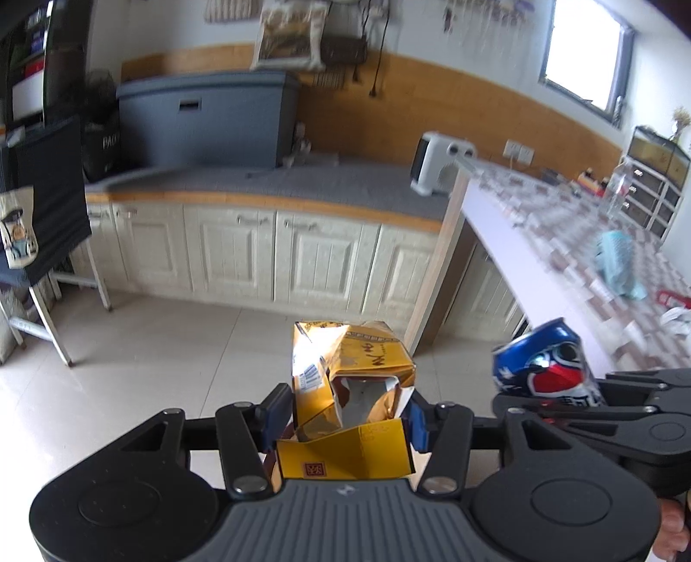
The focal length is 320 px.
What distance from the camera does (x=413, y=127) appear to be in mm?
1323

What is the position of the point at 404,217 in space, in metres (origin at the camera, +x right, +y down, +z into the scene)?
(0.191, -0.318, 1.004)

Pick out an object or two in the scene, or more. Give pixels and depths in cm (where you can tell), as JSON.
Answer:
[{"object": "dark cloth", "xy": [48, 190]}, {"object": "red scrap", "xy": [674, 297]}, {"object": "white heater", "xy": [441, 162], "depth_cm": 105.8}, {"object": "crumpled light-blue wrapper", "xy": [618, 264], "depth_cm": 31.4}, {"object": "pale tiled floor", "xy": [173, 346], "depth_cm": 110.3}, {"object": "can", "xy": [549, 368]}]

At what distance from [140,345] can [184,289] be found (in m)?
0.317

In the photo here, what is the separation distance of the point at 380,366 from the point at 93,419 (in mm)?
1130

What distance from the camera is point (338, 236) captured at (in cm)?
108.9

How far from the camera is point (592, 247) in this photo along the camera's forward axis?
447 millimetres

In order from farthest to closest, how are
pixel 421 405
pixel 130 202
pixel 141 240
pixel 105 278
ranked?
pixel 105 278
pixel 141 240
pixel 130 202
pixel 421 405

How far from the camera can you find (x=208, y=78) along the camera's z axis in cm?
87.1

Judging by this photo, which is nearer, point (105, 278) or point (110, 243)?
point (110, 243)

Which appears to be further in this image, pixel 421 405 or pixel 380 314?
pixel 380 314

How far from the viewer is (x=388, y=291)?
1.235m

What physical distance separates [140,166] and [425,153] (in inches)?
46.46

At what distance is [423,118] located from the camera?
1.288 meters

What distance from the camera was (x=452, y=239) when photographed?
922 mm

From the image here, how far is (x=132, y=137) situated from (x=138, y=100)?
167 mm

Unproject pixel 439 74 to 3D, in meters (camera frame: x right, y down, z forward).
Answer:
(0.433, -1.116, 1.140)

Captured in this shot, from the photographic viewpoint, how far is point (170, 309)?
4.089ft
